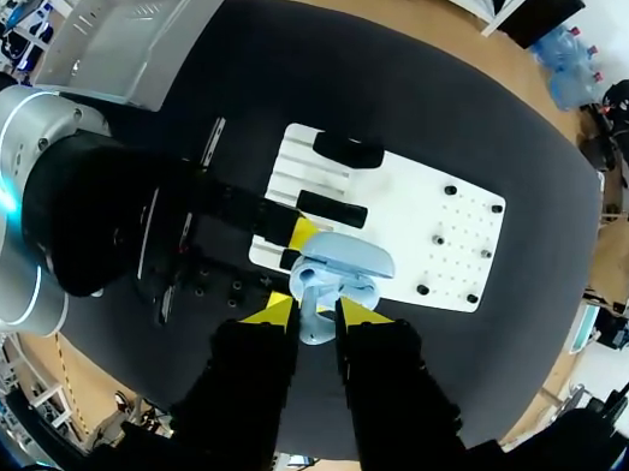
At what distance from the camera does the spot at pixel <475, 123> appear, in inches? 10.4
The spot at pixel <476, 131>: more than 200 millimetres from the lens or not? Yes
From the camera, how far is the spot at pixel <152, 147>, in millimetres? 261
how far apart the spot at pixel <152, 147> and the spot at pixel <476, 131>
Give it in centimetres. 42.3
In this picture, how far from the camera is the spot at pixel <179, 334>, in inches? 11.2
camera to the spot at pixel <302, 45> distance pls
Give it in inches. 9.9
